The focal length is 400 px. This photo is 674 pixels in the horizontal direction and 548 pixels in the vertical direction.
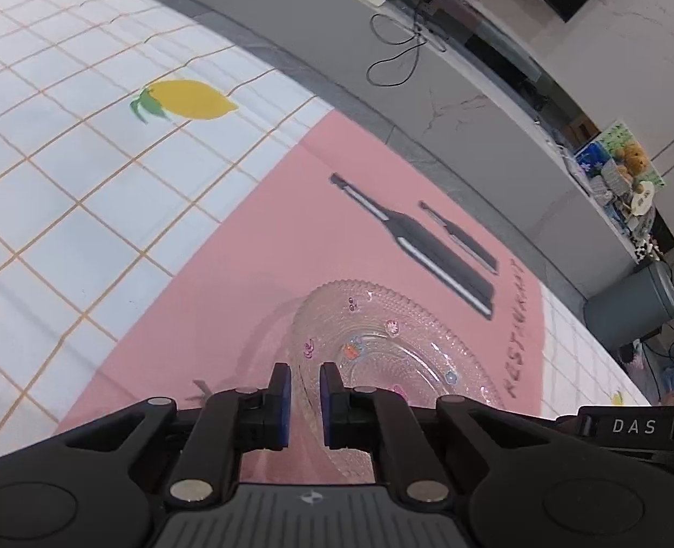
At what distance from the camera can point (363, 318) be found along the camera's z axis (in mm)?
213

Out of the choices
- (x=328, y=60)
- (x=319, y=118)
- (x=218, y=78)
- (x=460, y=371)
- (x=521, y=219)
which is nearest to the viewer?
(x=460, y=371)

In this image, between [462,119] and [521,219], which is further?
[521,219]

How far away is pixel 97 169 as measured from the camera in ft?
0.668

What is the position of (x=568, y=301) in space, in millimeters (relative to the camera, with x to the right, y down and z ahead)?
(918, 107, 1406)

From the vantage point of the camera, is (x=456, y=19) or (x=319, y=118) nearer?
(x=319, y=118)

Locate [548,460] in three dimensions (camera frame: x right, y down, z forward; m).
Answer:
(0.041, 0.035, 0.063)

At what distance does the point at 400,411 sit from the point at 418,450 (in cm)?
1.9

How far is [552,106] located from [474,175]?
18.75 inches

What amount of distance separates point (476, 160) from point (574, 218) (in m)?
0.445

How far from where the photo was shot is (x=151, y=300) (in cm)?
18.7

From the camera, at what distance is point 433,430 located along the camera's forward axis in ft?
0.306

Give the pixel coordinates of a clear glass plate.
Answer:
[385,349]

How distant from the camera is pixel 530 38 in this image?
1150 mm

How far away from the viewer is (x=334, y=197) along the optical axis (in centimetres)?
29.9

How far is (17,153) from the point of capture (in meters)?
0.176

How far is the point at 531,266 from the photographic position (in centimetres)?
135.3

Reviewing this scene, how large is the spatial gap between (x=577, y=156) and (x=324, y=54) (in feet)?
3.440
